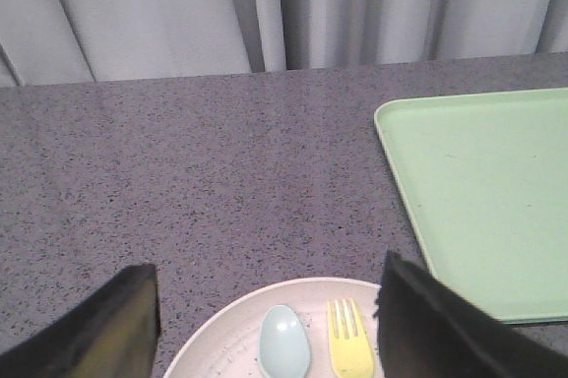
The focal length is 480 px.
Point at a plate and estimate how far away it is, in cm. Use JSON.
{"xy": [235, 360], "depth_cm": 31.1}
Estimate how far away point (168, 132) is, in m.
0.512
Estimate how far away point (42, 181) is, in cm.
46.2
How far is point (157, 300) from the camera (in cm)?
10.7
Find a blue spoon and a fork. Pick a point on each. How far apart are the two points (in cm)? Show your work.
Blue spoon: at (284, 355), depth ~ 30.4 cm
Fork: at (354, 365), depth ~ 29.8 cm
Gap in the image plane ~ 4.3 cm
Depth gap = 30.4 - 29.8 = 0.6 cm
Distance = sqrt(gap in the image plane**2 + depth gap**2) = sqrt(4.3**2 + 0.6**2) = 4.3 cm
